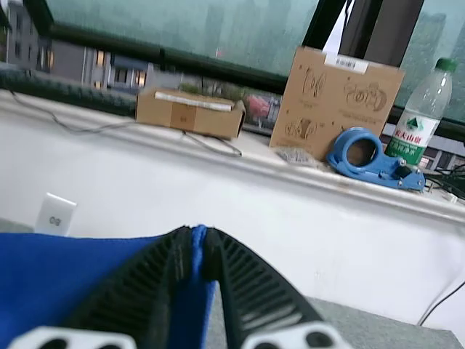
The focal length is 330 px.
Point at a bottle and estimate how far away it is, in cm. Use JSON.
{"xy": [426, 105], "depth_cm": 60.9}
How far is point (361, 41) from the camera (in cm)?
69.4
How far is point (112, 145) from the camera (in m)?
0.62
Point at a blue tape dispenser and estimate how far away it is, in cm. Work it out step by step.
Location: (386, 171)
Edge pixels: (337, 138), (402, 188)
Size in the image = √((402 − 337)² + (188 − 138)²) = 82 px
Real size ≈ 14.9 cm
Depth = focal length × real size ÷ size in the image = 330 × 14.9 ÷ 82 = 60.0 cm
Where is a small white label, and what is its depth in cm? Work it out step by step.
Location: (343, 62)
Edge pixels: (325, 57), (367, 68)
Size in the image = √((367 − 325)² + (68 − 57)²) = 43 px
Real size ≈ 7.5 cm
Depth = focal length × real size ÷ size in the image = 330 × 7.5 ÷ 43 = 57.6 cm
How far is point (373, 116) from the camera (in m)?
0.60
